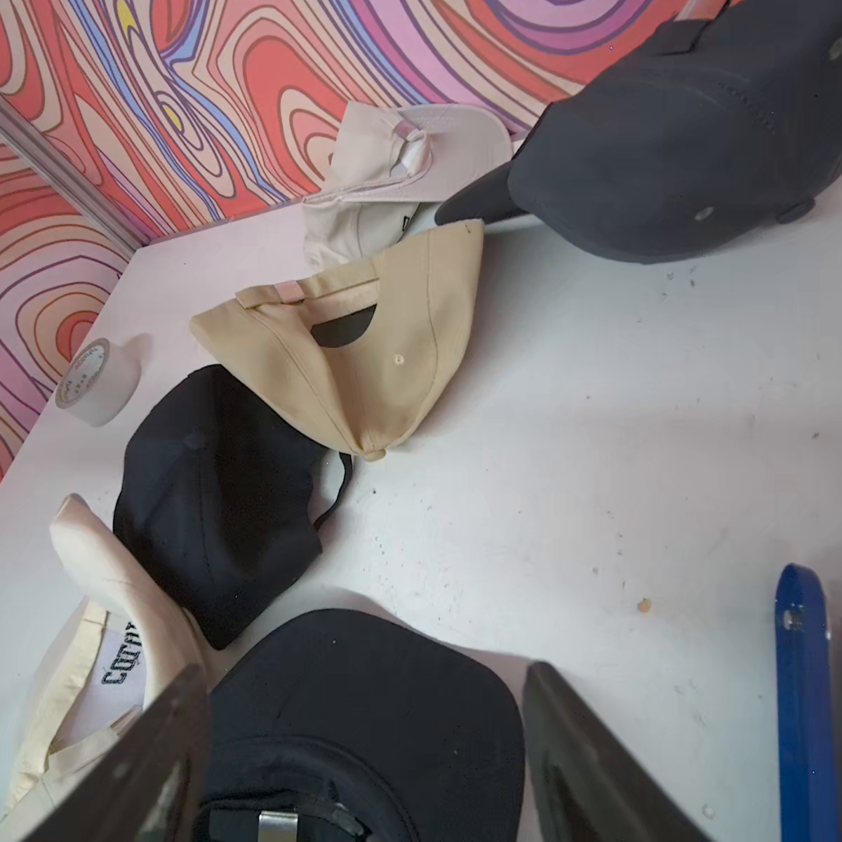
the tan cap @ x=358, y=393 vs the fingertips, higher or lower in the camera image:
higher
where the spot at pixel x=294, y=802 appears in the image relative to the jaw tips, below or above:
below
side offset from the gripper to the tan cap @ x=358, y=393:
left 1.2 centimetres
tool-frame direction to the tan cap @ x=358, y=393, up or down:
down
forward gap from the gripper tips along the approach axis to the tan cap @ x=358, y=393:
25.9 centimetres
